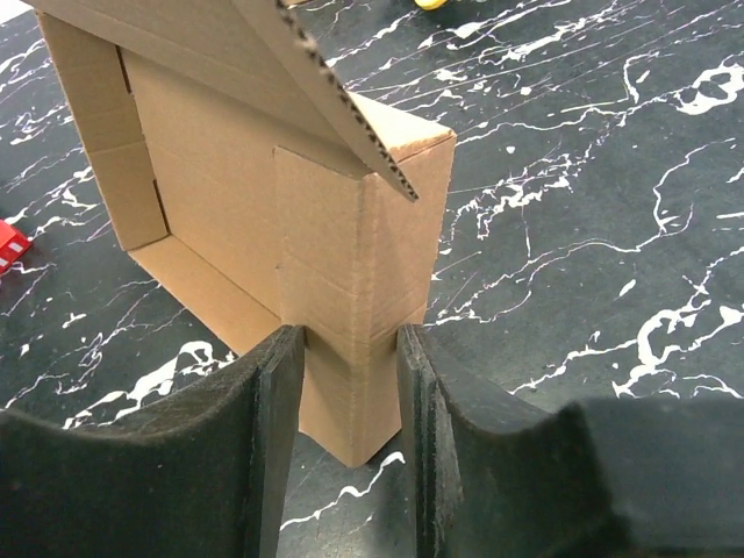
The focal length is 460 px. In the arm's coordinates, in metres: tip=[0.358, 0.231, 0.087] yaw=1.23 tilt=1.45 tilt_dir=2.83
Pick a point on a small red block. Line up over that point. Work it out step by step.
Small red block: pixel (14, 243)
Spot straight below the gripper: (348, 334)
Error right in the image ≈ -0.265 m
Error up in the image ≈ 0.134 m
Image right, in the arm's axes = (cos(yaw), sin(yaw)) = (cos(1.23), sin(1.23)) = (0.334, 0.942)
Image up, in the arm's axes = (-sin(yaw), cos(yaw)) = (-0.942, 0.334)
Move = error right × image right + error up × image up = -0.265 × (0.334, 0.942) + 0.134 × (-0.942, 0.334) = (-0.215, -0.205) m
Goal = tip + move = (0.358, 0.231) + (-0.215, -0.205) = (0.143, 0.026) m
Length of the move = √((-0.215)² + (-0.205)²) = 0.297 m
Lined up already (within 0.02 m)? 0.297 ≥ 0.02, so no
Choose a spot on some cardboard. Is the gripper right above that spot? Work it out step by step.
Cardboard: pixel (247, 173)
Spot straight below the gripper: (348, 334)
Error right in the image ≈ -0.041 m
Error up in the image ≈ 0.073 m
Image right, in the arm's axes = (cos(yaw), sin(yaw)) = (cos(1.23), sin(1.23)) = (0.334, 0.942)
Image up, in the arm's axes = (-sin(yaw), cos(yaw)) = (-0.942, 0.334)
Move = error right × image right + error up × image up = -0.041 × (0.334, 0.942) + 0.073 × (-0.942, 0.334) = (-0.082, -0.014) m
Goal = tip + move = (0.358, 0.231) + (-0.082, -0.014) = (0.276, 0.217) m
Length of the move = √((-0.082)² + (-0.014)²) = 0.083 m
Lined up (within 0.02 m)? 0.083 ≥ 0.02, so no
